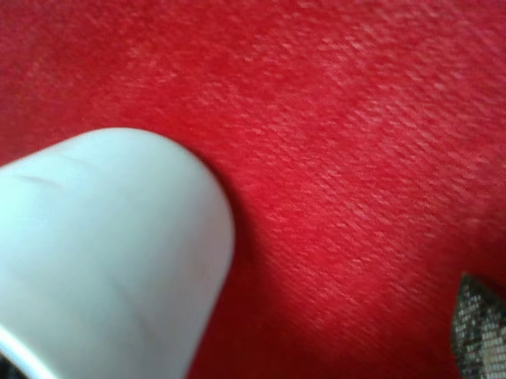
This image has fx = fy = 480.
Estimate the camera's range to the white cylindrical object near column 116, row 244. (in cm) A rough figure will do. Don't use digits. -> Ten centimetres.
